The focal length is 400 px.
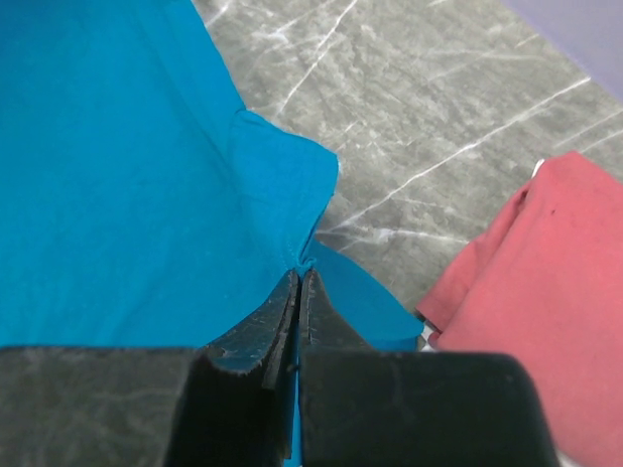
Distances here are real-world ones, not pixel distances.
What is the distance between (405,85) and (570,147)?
172mm

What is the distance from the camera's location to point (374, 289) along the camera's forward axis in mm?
336

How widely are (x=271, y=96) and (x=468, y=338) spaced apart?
0.893 feet

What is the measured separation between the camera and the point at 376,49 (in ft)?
1.277

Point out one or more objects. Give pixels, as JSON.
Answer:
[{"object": "cloth", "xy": [278, 192]}]

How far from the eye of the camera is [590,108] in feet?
1.275

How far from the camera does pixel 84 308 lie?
1.090ft

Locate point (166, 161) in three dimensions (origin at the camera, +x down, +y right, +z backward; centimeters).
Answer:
(-6.4, -12.9, -35.3)

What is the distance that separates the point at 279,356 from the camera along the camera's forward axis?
7.3 centimetres

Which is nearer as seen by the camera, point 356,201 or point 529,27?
point 356,201

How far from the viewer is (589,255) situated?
0.314 m

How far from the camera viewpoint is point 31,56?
36.8 centimetres

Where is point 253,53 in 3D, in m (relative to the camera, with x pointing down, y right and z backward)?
(-0.174, -0.056, -0.383)

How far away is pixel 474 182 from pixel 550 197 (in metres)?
0.067

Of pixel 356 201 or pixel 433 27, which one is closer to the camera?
pixel 356 201

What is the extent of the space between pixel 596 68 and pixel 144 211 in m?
0.461

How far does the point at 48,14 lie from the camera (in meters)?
0.376
